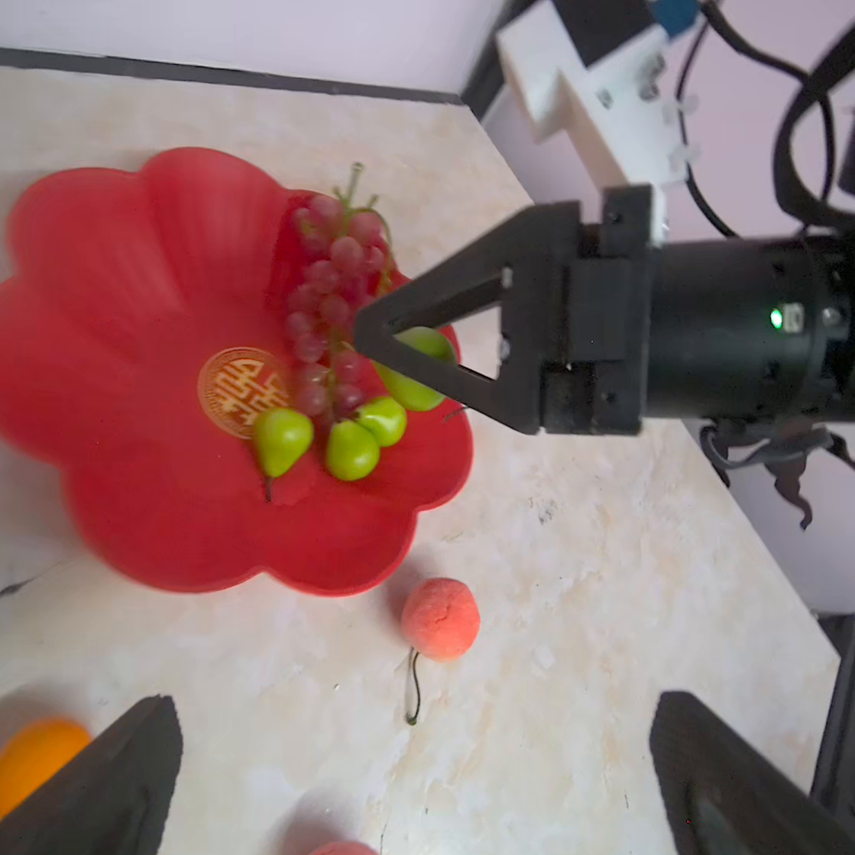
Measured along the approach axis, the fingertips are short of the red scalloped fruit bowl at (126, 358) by 20.3 centimeters.
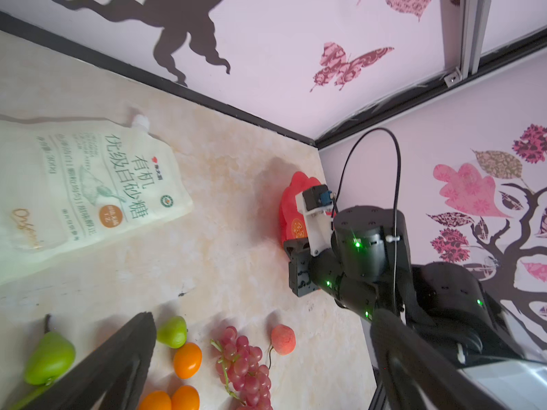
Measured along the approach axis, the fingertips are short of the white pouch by 14.0 centimeters.
